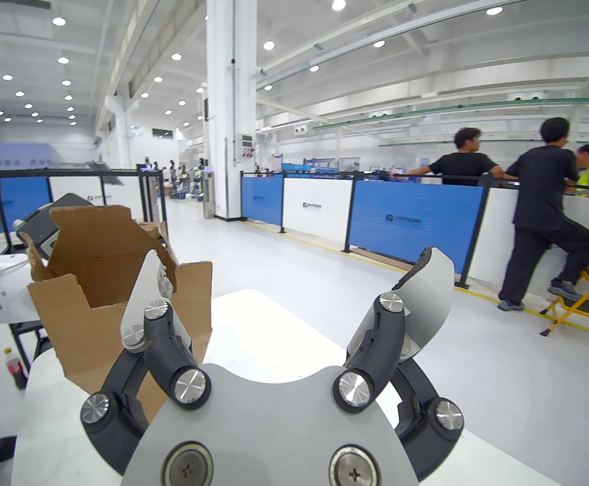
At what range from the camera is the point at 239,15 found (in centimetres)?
325.9

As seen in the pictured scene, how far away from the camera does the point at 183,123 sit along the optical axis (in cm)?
565.8

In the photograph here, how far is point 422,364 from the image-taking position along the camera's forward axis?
1277 mm

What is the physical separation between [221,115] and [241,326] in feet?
13.448

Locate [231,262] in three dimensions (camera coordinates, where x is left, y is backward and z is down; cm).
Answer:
(55.9, -273.5, 25.9)

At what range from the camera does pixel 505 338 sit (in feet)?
4.806

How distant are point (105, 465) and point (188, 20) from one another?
5.313 metres

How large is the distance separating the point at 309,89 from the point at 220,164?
3637 mm

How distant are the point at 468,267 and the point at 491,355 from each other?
1.175 meters

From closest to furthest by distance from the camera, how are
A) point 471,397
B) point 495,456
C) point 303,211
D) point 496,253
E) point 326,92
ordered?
point 495,456
point 471,397
point 496,253
point 303,211
point 326,92

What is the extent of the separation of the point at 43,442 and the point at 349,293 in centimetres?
205.7

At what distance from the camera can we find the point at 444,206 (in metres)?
2.268

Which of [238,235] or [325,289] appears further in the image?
[238,235]

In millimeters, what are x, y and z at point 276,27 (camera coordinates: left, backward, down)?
(-31, -4098, -4211)

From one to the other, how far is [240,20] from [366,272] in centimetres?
423.4

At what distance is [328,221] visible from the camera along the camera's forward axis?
3380 mm

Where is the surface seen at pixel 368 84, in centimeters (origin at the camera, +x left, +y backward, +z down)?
(-222.0, -503.0, -375.0)

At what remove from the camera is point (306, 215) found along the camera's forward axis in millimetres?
3641

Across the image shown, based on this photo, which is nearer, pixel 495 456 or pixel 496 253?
pixel 495 456

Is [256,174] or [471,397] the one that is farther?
[256,174]

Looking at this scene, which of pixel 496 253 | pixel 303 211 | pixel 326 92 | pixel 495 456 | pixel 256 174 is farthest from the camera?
pixel 326 92

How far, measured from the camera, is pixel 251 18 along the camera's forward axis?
131.07 inches

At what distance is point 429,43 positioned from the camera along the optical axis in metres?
3.963
